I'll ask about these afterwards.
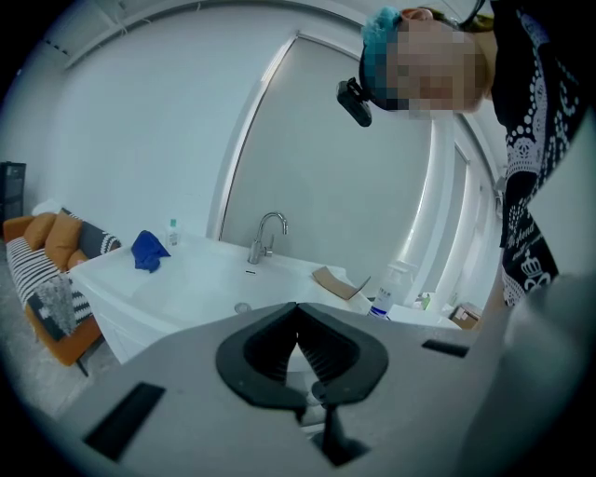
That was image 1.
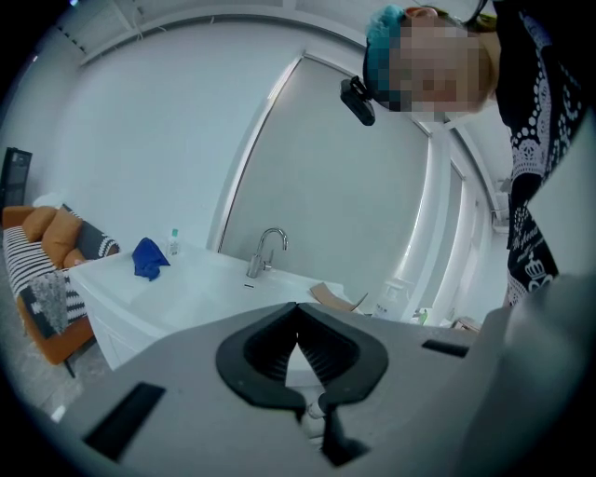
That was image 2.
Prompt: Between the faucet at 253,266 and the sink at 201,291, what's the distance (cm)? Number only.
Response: 24.7

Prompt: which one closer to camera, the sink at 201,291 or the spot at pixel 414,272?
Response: sink at 201,291

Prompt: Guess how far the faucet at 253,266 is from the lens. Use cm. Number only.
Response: 61.7

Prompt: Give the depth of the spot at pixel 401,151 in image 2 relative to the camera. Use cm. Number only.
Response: 100.5

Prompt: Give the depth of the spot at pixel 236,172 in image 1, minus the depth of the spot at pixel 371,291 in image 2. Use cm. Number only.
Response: -35.9

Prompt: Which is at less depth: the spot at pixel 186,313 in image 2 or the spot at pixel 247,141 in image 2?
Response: spot at pixel 186,313 in image 2

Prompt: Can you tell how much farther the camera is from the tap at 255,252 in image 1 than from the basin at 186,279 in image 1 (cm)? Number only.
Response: 22.8

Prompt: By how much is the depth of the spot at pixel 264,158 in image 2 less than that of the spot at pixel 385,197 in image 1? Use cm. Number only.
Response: 17.4

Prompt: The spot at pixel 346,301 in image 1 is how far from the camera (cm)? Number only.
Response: 54.0

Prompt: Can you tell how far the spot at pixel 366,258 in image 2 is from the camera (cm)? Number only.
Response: 105.0

